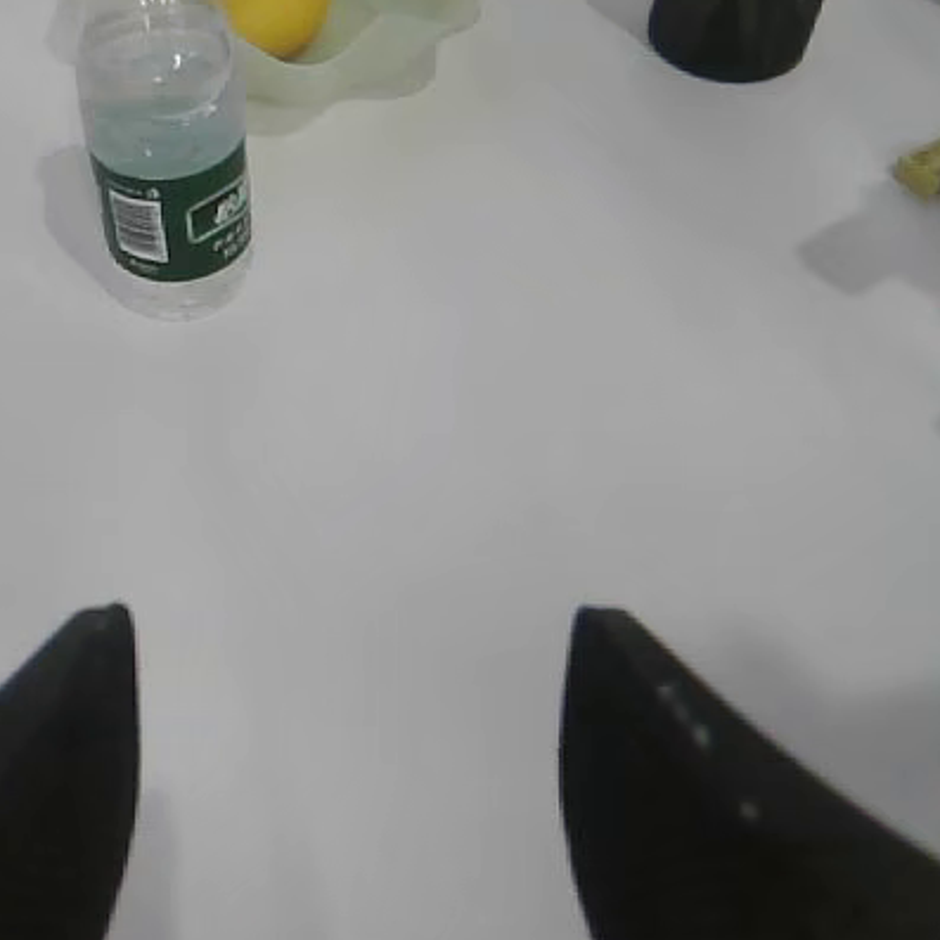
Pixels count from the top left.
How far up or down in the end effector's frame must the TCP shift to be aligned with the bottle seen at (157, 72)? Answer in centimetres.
3.1 cm up
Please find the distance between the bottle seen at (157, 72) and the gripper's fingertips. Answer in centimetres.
31.4 cm
